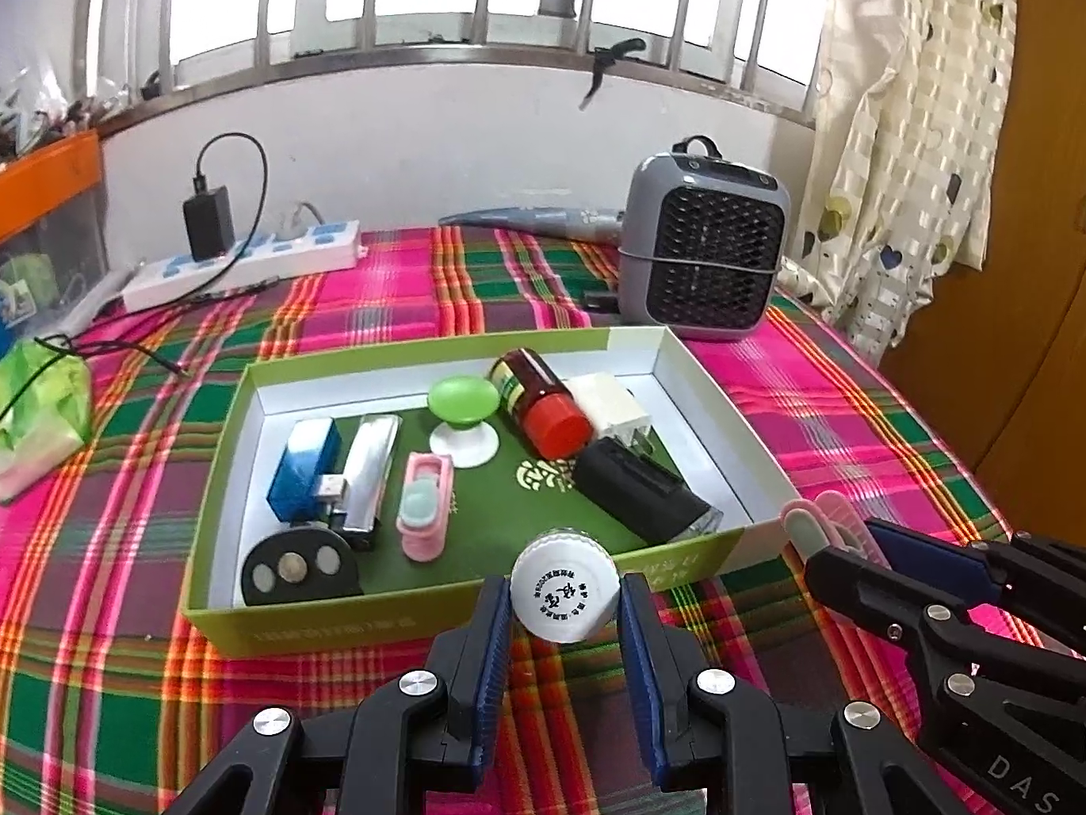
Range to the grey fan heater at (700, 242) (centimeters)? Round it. 29
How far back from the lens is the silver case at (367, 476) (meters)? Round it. 0.20
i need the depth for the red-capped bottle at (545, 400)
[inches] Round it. 9
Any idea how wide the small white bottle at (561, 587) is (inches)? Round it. 1
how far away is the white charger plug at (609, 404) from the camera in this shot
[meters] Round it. 0.24
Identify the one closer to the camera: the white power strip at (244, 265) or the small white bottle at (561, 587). small white bottle
